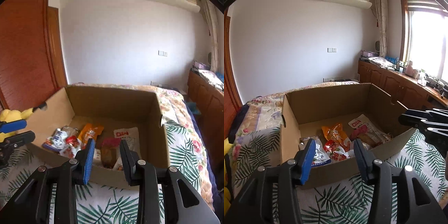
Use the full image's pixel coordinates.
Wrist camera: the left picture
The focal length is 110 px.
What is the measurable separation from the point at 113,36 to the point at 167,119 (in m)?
1.611

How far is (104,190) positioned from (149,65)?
194.8 centimetres

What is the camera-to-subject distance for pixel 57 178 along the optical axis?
0.059 meters

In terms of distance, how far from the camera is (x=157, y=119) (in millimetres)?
226

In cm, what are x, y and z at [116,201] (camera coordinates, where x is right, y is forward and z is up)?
(1.3, 16.6, -19.1)

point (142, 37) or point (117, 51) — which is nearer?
point (142, 37)

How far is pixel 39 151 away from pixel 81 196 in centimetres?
13.6

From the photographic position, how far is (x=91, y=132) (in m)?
0.310

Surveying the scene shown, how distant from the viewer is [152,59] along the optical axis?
5.329 feet

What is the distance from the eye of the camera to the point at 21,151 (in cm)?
24.8

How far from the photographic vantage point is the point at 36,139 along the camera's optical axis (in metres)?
0.222

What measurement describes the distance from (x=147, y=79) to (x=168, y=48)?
2.433ft

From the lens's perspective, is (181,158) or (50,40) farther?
(50,40)

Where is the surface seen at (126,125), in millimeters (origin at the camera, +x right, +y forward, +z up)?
(49, 356, -46)

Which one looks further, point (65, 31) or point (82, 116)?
point (65, 31)

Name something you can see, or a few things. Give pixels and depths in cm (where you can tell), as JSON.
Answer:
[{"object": "orange packet", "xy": [91, 131], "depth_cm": 31.3}, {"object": "open cardboard box", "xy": [109, 101], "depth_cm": 33.9}, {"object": "red label", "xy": [121, 134], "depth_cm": 32.0}, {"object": "wooden wardrobe", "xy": [14, 51]}, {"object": "yellow plush toy", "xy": [11, 118]}]

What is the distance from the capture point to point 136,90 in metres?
0.298

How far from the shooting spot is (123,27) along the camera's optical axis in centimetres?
138.6
